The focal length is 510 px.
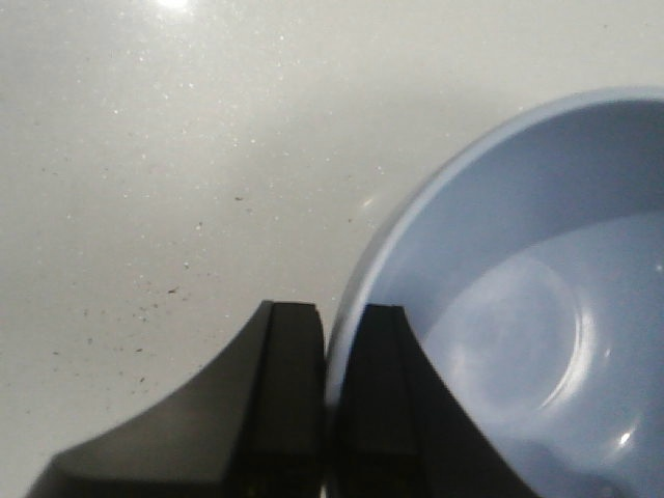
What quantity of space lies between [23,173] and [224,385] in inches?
4.87

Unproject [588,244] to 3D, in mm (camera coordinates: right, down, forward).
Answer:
(75, 5, 150)

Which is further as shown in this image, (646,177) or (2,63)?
(2,63)

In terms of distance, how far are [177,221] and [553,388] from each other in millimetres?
128

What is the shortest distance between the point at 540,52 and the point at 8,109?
17.1 centimetres

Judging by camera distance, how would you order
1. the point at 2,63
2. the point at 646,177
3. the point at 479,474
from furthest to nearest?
the point at 2,63, the point at 646,177, the point at 479,474

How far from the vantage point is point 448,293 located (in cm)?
14.9

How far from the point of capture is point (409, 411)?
0.079 meters

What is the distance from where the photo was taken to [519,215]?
0.141 m

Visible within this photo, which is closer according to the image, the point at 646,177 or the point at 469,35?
the point at 646,177

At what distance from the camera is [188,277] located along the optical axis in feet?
0.541

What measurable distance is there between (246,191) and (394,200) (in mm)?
48

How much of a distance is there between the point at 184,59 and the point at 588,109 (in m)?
0.119

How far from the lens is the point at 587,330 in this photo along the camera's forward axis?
0.155m

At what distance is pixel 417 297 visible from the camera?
143mm

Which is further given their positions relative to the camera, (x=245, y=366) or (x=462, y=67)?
(x=462, y=67)

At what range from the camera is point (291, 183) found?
0.165m

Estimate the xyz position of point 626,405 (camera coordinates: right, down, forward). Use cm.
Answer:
(8.8, 5.4, 15.4)

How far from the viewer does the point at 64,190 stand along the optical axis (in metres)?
0.164

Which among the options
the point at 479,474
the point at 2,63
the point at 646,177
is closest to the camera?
the point at 479,474

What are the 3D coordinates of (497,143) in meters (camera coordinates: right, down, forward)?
(0.039, -0.020, 0.122)

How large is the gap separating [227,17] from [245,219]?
0.065 meters

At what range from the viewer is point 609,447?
0.153 meters
